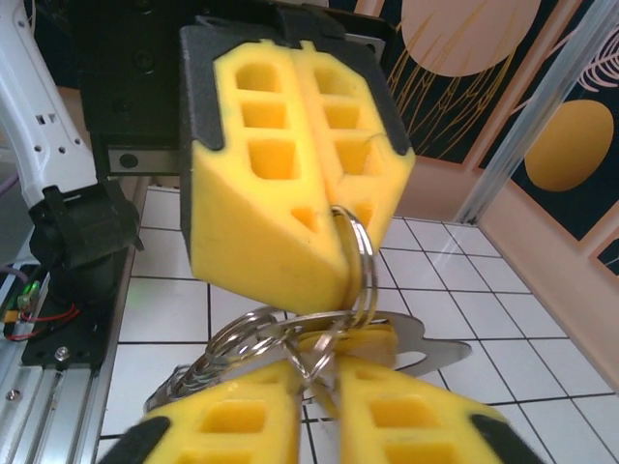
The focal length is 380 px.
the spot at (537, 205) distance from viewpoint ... 78.2cm
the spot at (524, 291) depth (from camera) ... 71.9cm
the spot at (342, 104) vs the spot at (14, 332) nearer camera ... The spot at (342, 104)
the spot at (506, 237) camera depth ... 85.0cm
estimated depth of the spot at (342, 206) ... 7.6cm
